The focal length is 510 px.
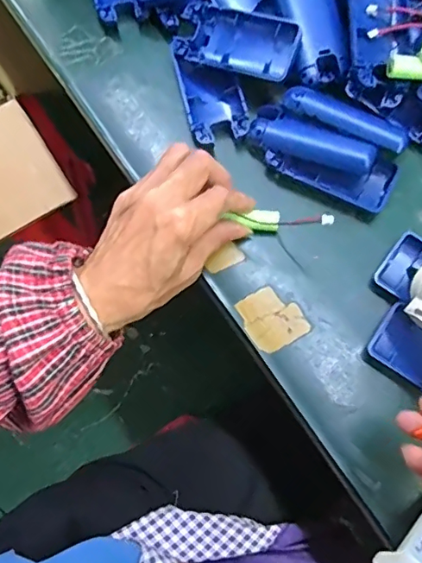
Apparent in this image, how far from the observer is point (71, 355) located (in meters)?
0.32

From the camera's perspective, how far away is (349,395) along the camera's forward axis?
0.35 m

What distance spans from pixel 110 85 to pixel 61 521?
354 mm

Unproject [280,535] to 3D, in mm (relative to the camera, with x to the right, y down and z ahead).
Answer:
(61, 224, 436)

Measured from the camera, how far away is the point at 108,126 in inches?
16.17

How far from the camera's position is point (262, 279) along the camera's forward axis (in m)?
0.37

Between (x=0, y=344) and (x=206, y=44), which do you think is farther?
(x=206, y=44)

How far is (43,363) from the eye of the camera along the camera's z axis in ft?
1.02

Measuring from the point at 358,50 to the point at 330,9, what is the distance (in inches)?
2.28

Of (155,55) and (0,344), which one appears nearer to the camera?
(0,344)

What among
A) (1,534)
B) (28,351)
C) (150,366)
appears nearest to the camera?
(28,351)

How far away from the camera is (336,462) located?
1.088 ft

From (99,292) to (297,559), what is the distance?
0.31 m

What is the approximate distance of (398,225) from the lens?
380 mm

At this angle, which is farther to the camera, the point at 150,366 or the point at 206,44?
the point at 150,366

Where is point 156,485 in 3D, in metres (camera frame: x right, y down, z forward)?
(-0.049, 0.185, 0.452)

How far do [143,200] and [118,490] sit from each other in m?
0.27

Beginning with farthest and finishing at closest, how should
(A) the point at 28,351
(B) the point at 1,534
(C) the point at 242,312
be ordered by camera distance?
(B) the point at 1,534 > (C) the point at 242,312 > (A) the point at 28,351

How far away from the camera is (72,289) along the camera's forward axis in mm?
320

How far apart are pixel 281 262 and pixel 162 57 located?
18.8 cm

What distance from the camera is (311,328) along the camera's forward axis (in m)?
0.36

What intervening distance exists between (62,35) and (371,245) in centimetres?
29.6

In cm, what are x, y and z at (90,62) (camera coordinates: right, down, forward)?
(-9.6, -17.3, 42.1)
